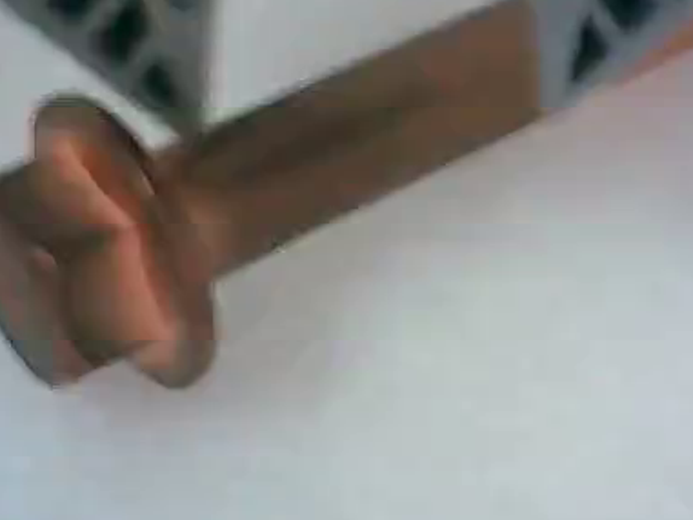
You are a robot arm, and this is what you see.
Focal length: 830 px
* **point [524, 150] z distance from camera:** 5.5 in
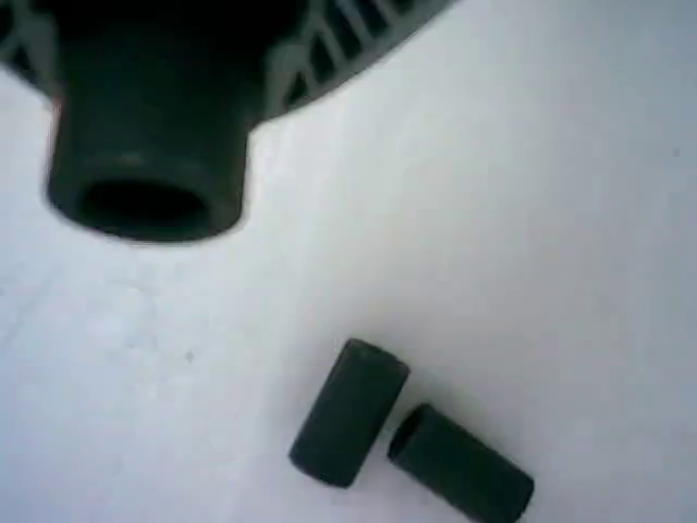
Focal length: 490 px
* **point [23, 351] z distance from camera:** 10.6 in
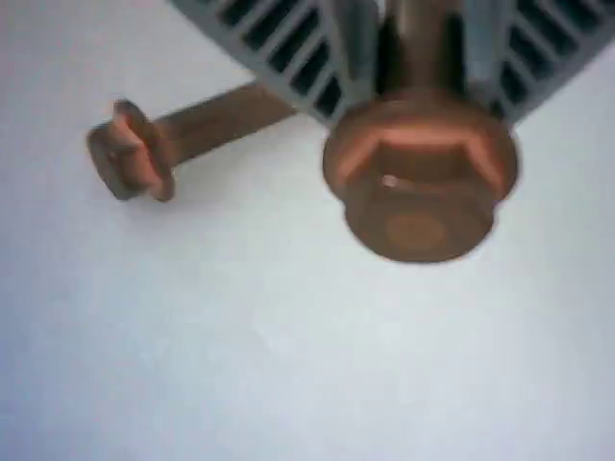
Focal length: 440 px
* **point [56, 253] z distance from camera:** 8.5 in
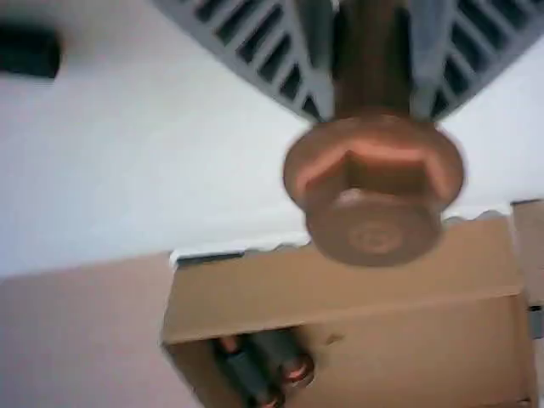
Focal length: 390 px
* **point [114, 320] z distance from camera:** 10.7 in
